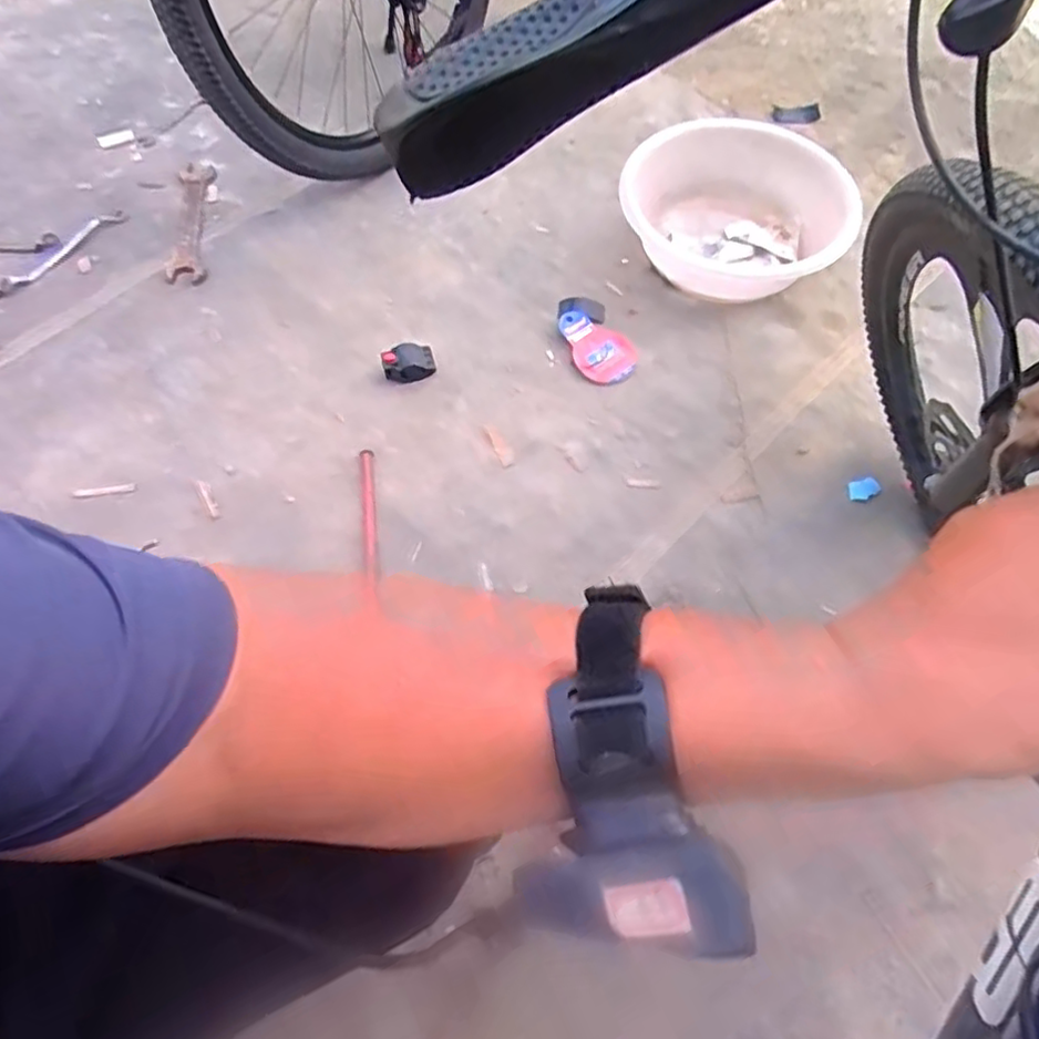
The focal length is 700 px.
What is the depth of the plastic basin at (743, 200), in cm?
108.2
